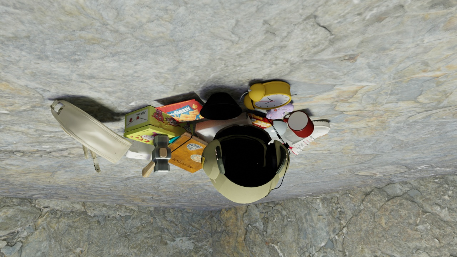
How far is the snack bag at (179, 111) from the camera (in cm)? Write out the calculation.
Endpoints: (155, 107), (203, 118)
Physical size: about 15.1 cm
Size in pixels = sqrt((203 - 155)^2 + (118 - 107)^2) = 49 px
Focal length: about 330 px
Depth = focal length * physical size / size in pixels = 330 * 15.1 / 49 = 101.7 cm
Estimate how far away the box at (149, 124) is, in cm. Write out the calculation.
Endpoints: (125, 115), (185, 132)
Physical size: about 21.1 cm
Size in pixels = sqrt((185 - 125)^2 + (132 - 115)^2) = 62 px
Depth = focal length * physical size / size in pixels = 330 * 21.1 / 62 = 112.3 cm
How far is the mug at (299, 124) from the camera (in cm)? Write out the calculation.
Endpoints: (290, 113), (310, 134)
Physical size: about 10.2 cm
Size in pixels = sqrt((310 - 290)^2 + (134 - 113)^2) = 29 px
Depth = focal length * physical size / size in pixels = 330 * 10.2 / 29 = 116.1 cm
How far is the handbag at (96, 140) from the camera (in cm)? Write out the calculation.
Endpoints: (55, 100), (116, 162)
Physical size: about 26.6 cm
Size in pixels = sqrt((116 - 55)^2 + (162 - 100)^2) = 87 px
Depth = focal length * physical size / size in pixels = 330 * 26.6 / 87 = 100.9 cm
